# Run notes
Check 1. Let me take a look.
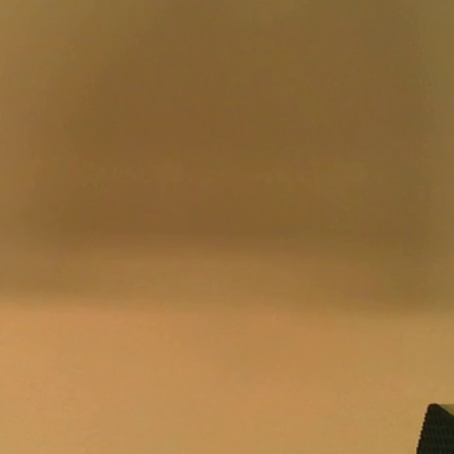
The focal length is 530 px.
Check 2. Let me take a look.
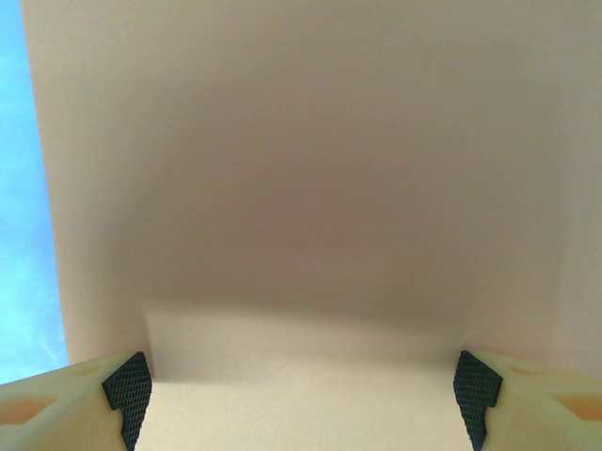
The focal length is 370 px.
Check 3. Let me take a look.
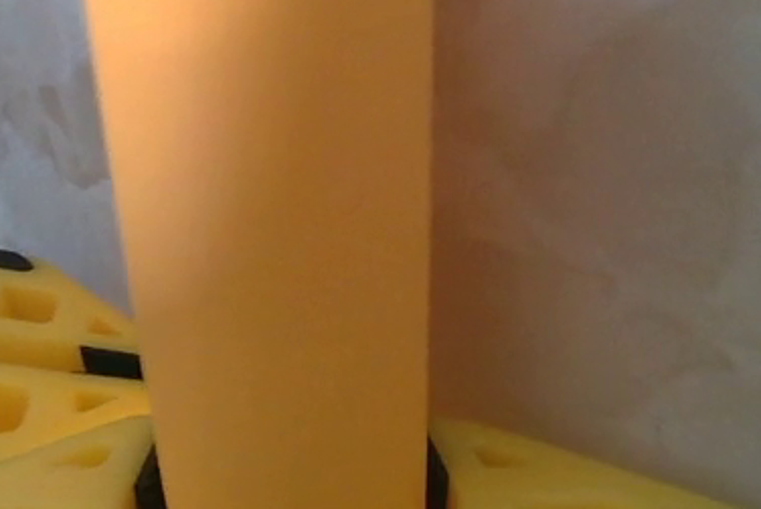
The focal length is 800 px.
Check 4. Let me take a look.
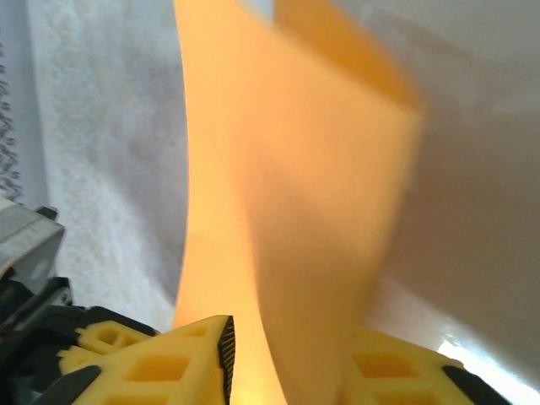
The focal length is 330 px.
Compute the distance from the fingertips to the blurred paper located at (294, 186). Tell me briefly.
About 5.6cm from the blurred paper located at (294, 186).
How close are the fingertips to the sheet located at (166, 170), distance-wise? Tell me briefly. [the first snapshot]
About 6.0cm straight-line.
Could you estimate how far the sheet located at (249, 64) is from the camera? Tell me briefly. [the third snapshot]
5.9cm from the camera.
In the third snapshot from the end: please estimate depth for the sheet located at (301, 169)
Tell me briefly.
Estimated at 8.2cm.
